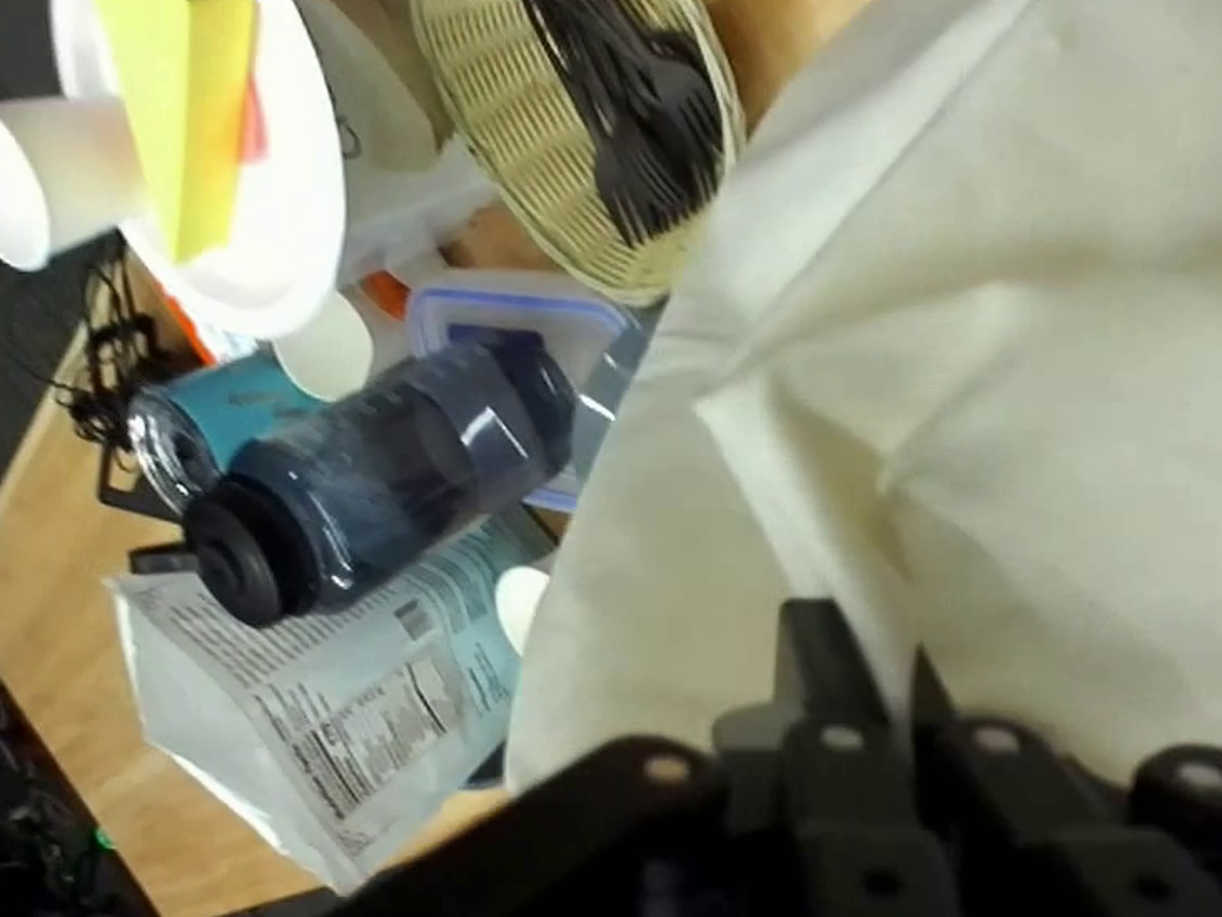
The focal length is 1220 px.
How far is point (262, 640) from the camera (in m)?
0.71
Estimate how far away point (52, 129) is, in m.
0.59
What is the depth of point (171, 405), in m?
0.75
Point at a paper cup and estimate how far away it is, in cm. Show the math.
Location: (39, 154)
Opposite edges: (42, 99), (45, 266)
Apparent span = sqrt((45 - 42)^2 + (266 - 99)^2) = 167 px
True span: about 8.0 cm
Distance = focal length * true span / apparent span = 1220 * 8.0 / 167 = 58.4 cm
